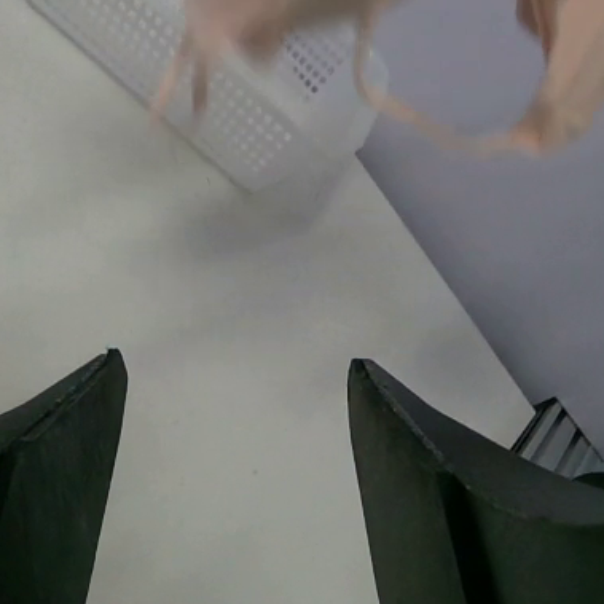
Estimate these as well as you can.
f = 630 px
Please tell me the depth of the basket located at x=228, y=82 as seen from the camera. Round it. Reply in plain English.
That's 0.51 m.

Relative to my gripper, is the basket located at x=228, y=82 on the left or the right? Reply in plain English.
Left, no doubt.

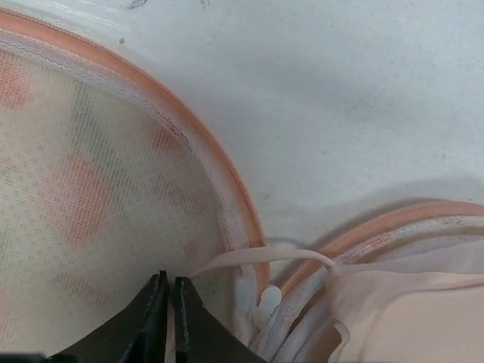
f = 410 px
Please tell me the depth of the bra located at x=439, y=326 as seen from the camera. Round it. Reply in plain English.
That's 0.15 m.

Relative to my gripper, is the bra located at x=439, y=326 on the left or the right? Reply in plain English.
Right, no doubt.

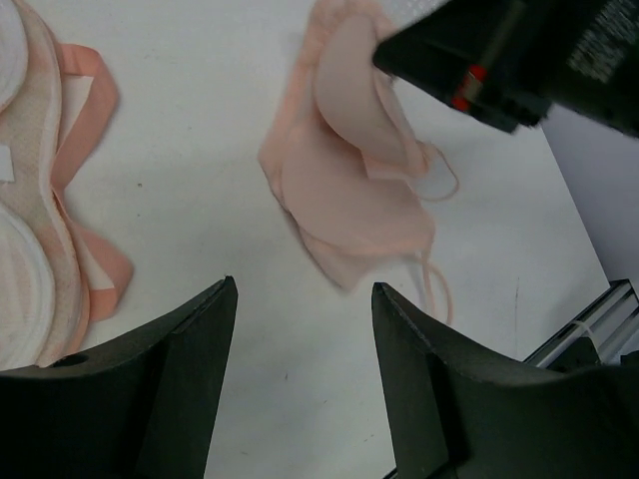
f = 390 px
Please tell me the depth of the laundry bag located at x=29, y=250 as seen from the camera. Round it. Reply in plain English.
That's 0.22 m.

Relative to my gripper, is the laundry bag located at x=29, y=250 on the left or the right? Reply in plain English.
Left, no doubt.

